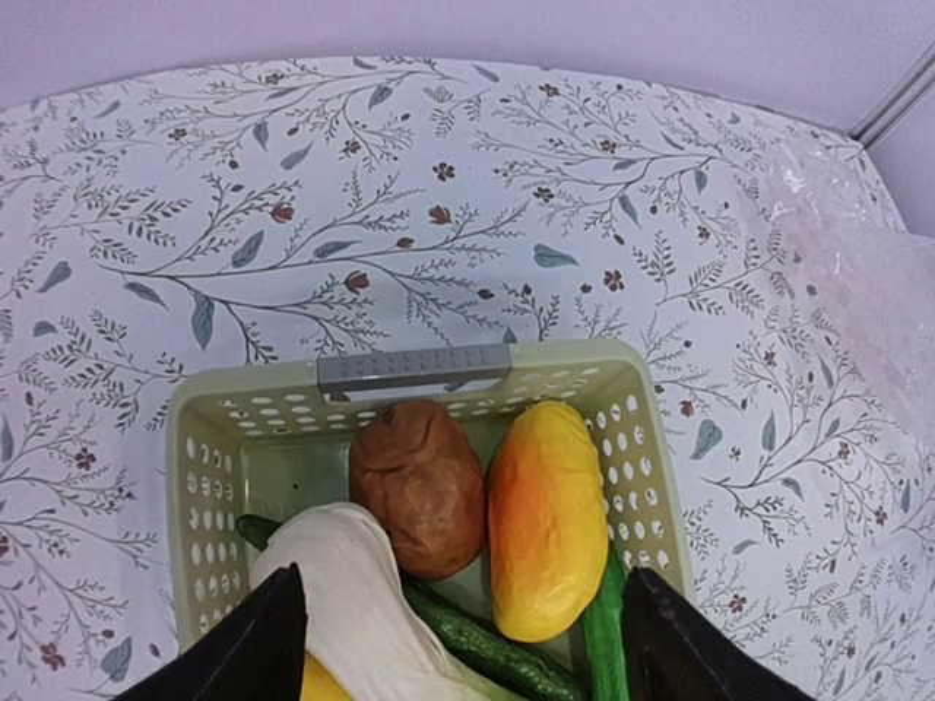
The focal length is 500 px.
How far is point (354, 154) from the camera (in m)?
0.336
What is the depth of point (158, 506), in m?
0.231
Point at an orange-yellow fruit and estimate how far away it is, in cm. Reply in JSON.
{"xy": [547, 522], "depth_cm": 20.6}
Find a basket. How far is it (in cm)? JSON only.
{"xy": [260, 437], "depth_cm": 24.2}
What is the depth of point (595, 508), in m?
0.215
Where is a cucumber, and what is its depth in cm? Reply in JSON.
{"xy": [602, 631], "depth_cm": 21.1}
